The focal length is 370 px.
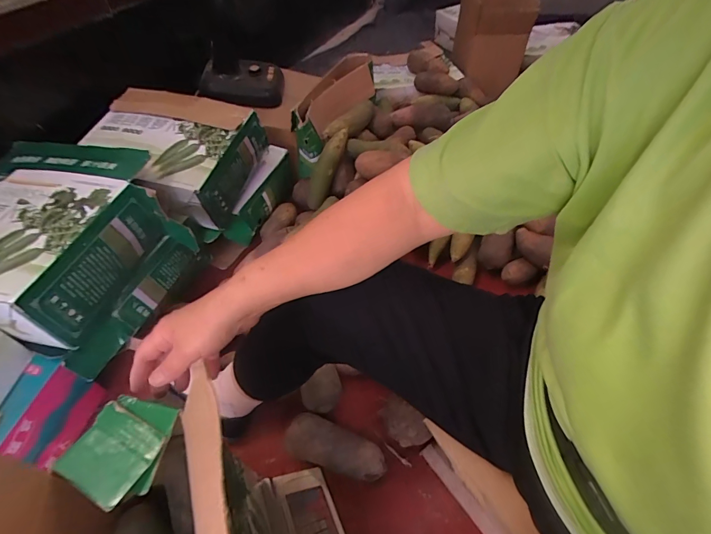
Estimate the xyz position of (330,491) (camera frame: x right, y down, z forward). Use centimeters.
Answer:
(-4.0, 36.8, 61.1)

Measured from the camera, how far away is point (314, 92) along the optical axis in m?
1.040

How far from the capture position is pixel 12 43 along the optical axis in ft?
2.539

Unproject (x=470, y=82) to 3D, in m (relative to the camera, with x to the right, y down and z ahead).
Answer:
(0.409, -0.652, 1.322)

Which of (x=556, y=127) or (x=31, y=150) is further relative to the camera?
(x=31, y=150)

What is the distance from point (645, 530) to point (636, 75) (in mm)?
260

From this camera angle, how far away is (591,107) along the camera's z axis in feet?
0.719

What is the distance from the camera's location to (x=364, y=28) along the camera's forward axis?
2.059 m

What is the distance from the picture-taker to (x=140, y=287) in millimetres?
719

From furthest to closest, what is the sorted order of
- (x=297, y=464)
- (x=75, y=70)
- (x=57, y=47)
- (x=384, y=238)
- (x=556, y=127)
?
1. (x=75, y=70)
2. (x=57, y=47)
3. (x=297, y=464)
4. (x=384, y=238)
5. (x=556, y=127)

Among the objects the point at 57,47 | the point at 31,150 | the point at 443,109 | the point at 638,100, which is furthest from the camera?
the point at 443,109

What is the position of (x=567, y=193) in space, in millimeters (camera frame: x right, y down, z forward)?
(150, -52, 265)

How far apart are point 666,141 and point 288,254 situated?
10.74 inches

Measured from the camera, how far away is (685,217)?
186mm

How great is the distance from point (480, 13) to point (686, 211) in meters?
1.421

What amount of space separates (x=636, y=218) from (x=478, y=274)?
688mm

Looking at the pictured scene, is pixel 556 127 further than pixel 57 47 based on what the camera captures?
No

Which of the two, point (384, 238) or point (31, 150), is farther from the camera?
point (31, 150)

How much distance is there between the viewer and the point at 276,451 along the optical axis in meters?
0.656

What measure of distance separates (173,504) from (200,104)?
2.674ft

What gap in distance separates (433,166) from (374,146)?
2.502 feet

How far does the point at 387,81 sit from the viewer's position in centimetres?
133.4

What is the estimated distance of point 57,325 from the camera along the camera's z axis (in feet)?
1.884
